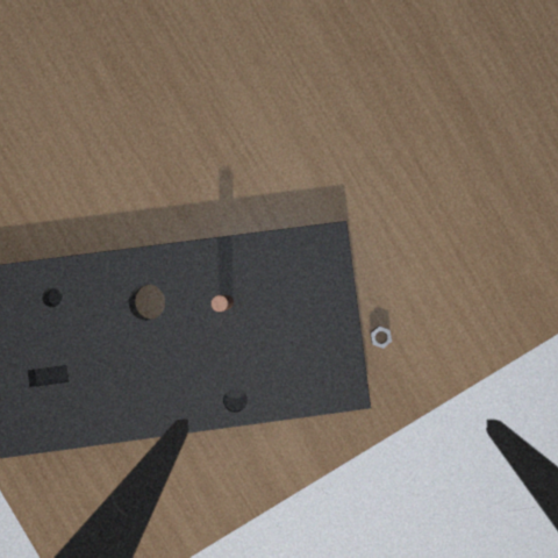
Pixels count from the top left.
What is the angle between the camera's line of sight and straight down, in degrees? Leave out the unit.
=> 2
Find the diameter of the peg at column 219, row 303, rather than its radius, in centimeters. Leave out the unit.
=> 0.7
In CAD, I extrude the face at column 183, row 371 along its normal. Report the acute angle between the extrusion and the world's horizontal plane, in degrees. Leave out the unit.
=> 90
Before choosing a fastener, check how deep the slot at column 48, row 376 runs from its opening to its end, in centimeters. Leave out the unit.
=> 0.6
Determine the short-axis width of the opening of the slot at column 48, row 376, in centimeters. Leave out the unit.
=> 0.8
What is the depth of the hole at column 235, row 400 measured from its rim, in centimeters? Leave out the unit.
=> 0.3
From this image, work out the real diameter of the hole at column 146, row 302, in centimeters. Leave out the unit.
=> 1.8
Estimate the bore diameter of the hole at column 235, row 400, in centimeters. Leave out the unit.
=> 1.2
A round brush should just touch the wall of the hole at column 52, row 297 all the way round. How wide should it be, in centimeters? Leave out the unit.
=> 1.0
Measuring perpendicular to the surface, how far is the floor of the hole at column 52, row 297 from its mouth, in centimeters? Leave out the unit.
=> 0.6
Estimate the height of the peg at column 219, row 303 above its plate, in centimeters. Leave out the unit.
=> 2.2
